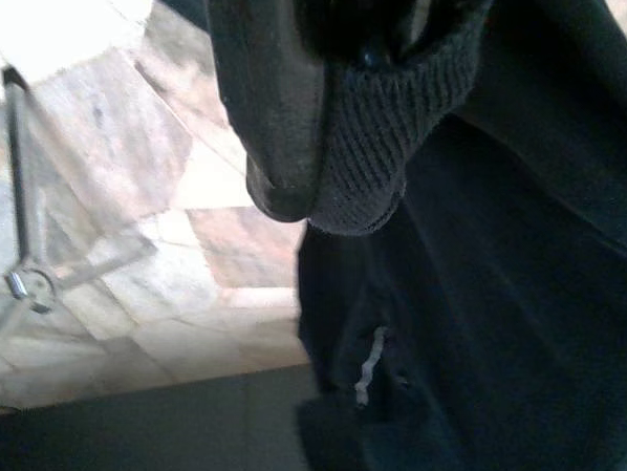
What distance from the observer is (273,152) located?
0.206 ft

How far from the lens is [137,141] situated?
2.686 ft

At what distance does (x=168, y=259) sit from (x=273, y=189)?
1.014 m

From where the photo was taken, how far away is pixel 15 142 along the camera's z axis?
670 mm

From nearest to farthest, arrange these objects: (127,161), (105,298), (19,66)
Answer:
(19,66), (127,161), (105,298)

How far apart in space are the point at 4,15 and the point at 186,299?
0.704 m

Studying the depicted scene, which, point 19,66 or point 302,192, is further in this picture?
point 19,66

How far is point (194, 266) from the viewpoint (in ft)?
3.431

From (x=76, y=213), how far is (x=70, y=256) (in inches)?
5.41

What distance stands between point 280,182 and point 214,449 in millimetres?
890

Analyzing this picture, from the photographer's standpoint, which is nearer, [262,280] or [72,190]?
[72,190]

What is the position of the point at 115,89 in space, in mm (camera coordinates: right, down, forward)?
(-355, -262, 754)

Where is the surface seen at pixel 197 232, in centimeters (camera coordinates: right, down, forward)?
(-26.9, -0.8, 97.6)

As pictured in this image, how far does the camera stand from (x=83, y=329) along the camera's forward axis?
3.811 feet

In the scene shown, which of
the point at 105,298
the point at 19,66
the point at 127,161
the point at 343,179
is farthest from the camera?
the point at 105,298

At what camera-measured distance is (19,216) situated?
25.01 inches

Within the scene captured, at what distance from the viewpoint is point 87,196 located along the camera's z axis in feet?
2.914

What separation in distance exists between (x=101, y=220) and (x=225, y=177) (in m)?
0.305

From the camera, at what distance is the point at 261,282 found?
3.616ft

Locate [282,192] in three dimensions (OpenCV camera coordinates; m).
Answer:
(-0.005, -0.007, 0.071)

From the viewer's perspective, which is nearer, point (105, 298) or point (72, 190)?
point (72, 190)

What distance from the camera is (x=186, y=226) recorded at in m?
0.960

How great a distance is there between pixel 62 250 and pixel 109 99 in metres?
0.412
